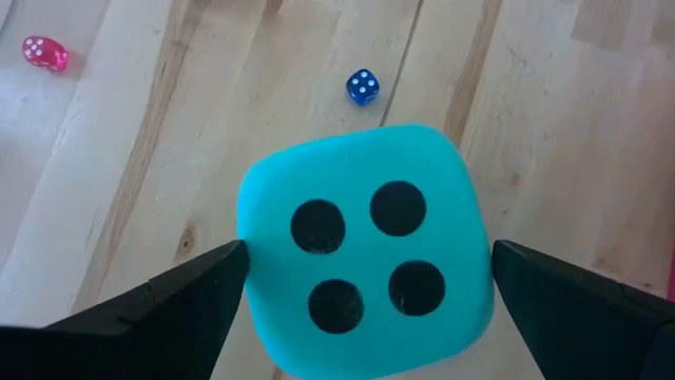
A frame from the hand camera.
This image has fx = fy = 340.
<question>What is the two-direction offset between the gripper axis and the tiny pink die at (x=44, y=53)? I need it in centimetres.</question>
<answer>Move the gripper 17.2 cm to the left and 6.4 cm up.</answer>
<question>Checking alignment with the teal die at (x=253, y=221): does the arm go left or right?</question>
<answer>Left, no doubt.</answer>
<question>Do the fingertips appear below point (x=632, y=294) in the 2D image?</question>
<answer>No.</answer>
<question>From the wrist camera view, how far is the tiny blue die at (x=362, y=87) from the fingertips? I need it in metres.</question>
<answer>approx 0.103 m</answer>
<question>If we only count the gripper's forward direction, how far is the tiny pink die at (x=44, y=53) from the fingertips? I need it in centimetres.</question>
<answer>Roughly 10.3 cm ahead of the tips.</answer>
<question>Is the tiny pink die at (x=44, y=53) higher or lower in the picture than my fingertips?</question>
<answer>The tiny pink die at (x=44, y=53) is higher in the picture.</answer>
